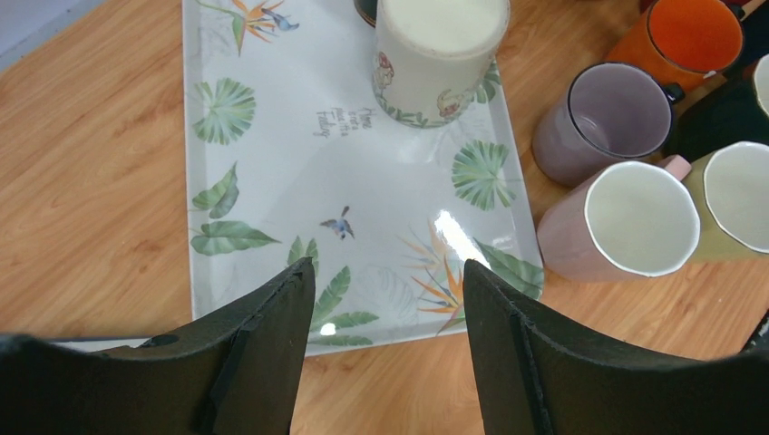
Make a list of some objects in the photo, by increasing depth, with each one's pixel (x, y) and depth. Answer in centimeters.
yellow mug: [728, 187]; 28.4 cm
white ceramic mug: [431, 59]; 29.0 cm
pink mug: [631, 219]; 30.8 cm
dark green mug: [738, 110]; 31.4 cm
orange mug: [683, 43]; 37.0 cm
purple mug: [610, 113]; 37.1 cm
white floral tray: [293, 154]; 37.6 cm

